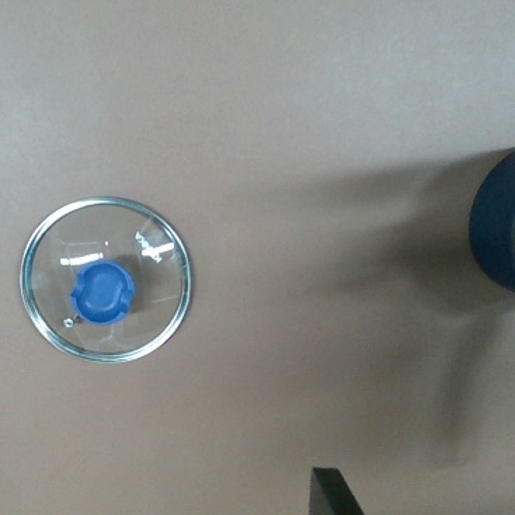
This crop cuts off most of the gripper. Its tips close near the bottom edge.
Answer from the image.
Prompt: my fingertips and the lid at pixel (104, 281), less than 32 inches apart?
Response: Yes.

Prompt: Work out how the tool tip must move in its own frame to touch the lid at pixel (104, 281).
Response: Left by 2.6 inches / up by 1.7 inches / forward by 13.7 inches.

